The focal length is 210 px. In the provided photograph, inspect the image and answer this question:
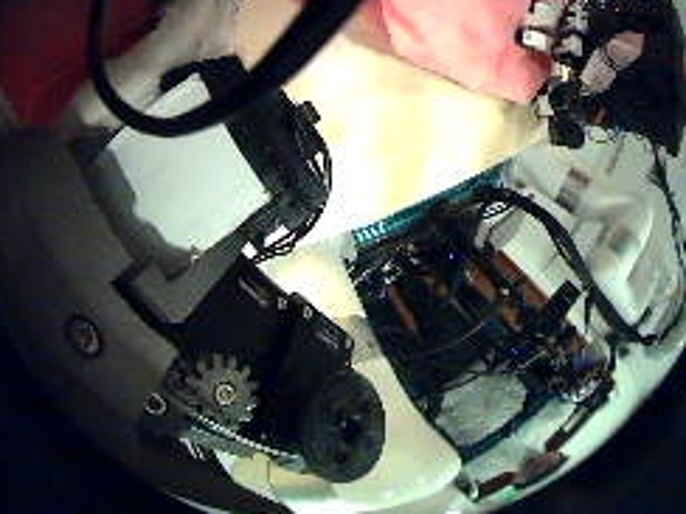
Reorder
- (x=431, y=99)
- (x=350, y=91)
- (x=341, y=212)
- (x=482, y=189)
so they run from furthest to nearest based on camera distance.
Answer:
1. (x=482, y=189)
2. (x=341, y=212)
3. (x=431, y=99)
4. (x=350, y=91)

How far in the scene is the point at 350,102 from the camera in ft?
0.385

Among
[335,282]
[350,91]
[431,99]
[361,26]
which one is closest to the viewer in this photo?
[361,26]

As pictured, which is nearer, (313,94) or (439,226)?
(313,94)

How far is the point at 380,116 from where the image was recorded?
13.3 cm

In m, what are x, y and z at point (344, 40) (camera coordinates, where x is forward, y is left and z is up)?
(0.081, 0.000, 0.124)

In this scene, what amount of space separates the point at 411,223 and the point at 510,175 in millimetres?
239

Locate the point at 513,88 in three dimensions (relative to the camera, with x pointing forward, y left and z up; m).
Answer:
(0.139, -0.195, 0.157)

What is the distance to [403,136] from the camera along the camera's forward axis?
154 millimetres

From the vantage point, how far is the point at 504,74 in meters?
0.125

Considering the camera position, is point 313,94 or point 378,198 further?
point 378,198

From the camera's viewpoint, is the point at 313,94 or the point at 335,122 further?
the point at 335,122

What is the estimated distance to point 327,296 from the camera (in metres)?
0.216

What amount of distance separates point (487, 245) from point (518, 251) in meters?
1.414

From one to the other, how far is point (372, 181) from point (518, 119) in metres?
0.235

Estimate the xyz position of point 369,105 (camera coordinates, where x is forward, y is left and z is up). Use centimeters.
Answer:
(12.3, -2.0, 10.4)

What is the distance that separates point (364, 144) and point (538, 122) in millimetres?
326

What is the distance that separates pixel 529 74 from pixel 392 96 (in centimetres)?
19.9

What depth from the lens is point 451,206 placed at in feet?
1.173

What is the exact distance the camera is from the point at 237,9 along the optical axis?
0.051 meters

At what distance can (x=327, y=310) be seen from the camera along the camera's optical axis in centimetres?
20.7

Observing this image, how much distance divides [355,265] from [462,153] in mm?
249

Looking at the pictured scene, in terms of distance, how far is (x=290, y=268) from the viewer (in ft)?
0.739
